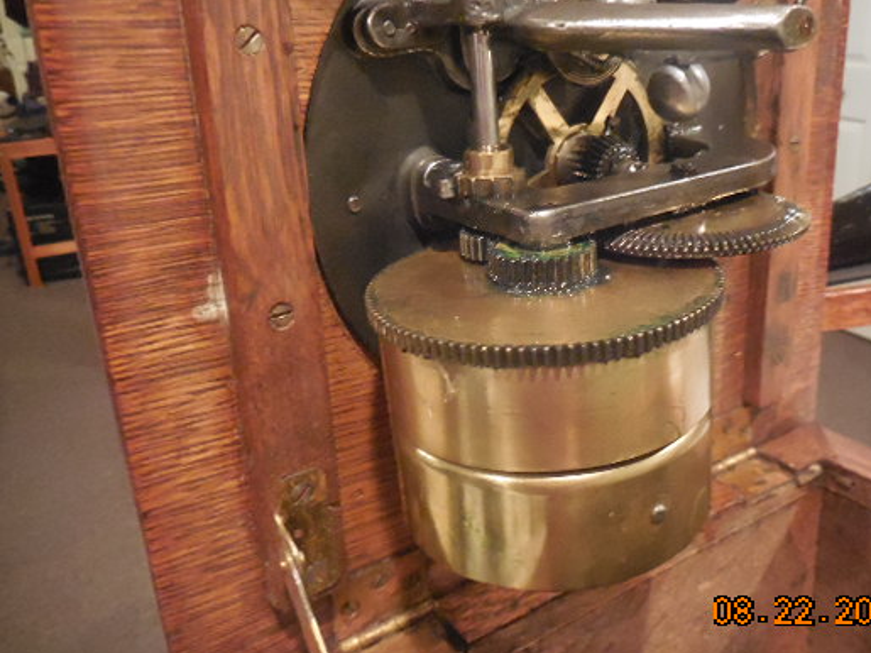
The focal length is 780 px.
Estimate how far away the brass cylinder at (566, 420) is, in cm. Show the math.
Edge pixels: (366, 298), (723, 298)
Actual size ~ 9.6 cm
Apparent size = 723 - 366 = 357 px
Depth = focal length * actual size / apparent size = 780 * 9.6 / 357 = 21.0 cm
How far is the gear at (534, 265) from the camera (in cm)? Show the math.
Edge pixels: (485, 268), (599, 267)
Actual size ~ 2.9 cm
Apparent size = sqrt((599 - 485)**2 + (268 - 267)**2) = 114 px
Depth = focal length * actual size / apparent size = 780 * 2.9 / 114 = 19.8 cm
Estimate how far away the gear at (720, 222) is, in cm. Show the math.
Edge pixels: (614, 254), (794, 203)
Actual size ~ 5.5 cm
Apparent size = sqrt((794 - 614)**2 + (254 - 203)**2) = 187 px
Depth = focal length * actual size / apparent size = 780 * 5.5 / 187 = 22.9 cm
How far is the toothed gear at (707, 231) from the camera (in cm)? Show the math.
Edge pixels: (614, 255), (795, 204)
Actual size ~ 5.5 cm
Apparent size = sqrt((795 - 614)**2 + (255 - 204)**2) = 188 px
Depth = focal length * actual size / apparent size = 780 * 5.5 / 188 = 22.8 cm
